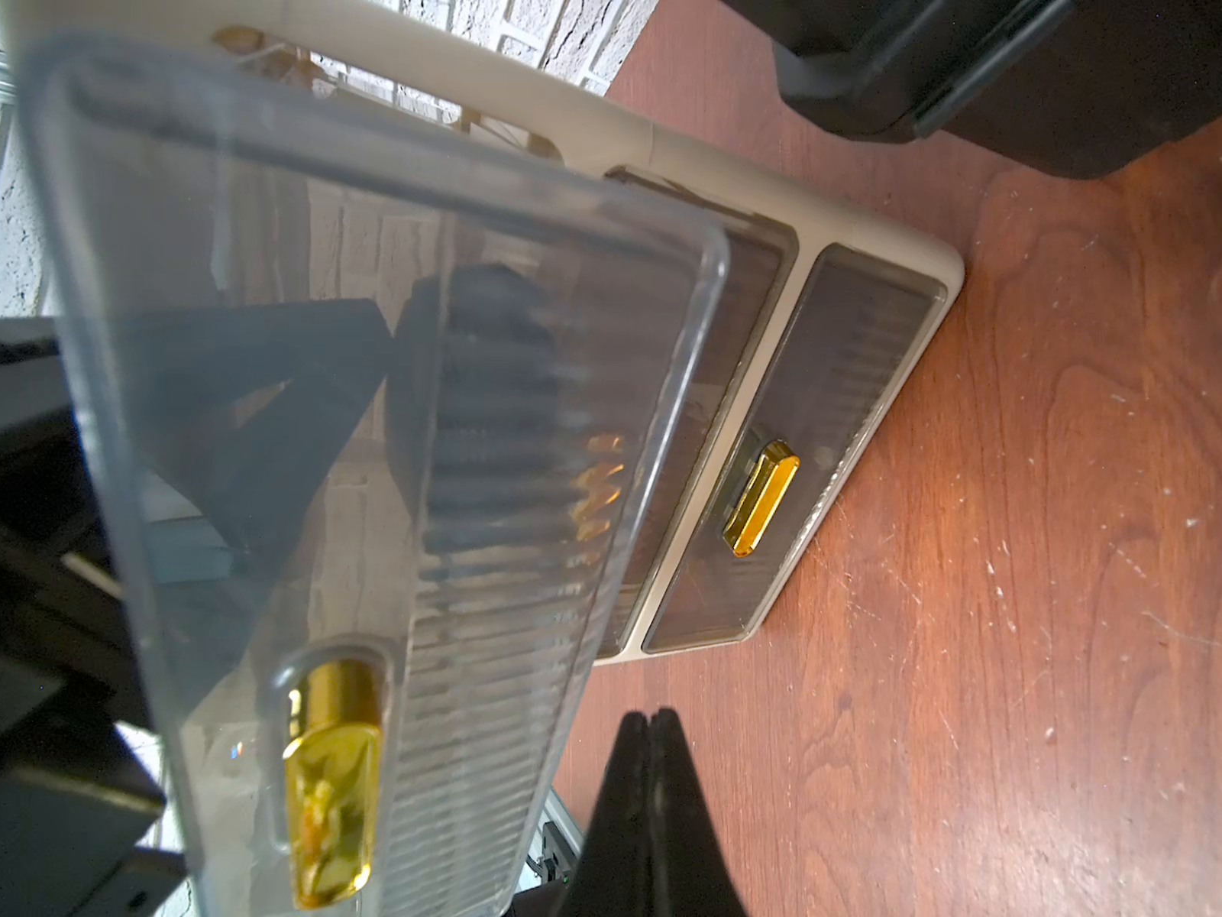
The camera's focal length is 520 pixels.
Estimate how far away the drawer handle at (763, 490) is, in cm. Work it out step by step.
Actual size: about 4.8 cm
Endpoints: (732, 550), (787, 446)
Size in the image = sqrt((787 - 732)^2 + (550 - 446)^2) = 118 px
Distance from the camera = focal length * actual size / size in the image = 520 * 4.8 / 118 = 21.2 cm
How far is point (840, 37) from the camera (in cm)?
10.1
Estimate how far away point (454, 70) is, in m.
0.103
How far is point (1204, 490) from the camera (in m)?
0.136
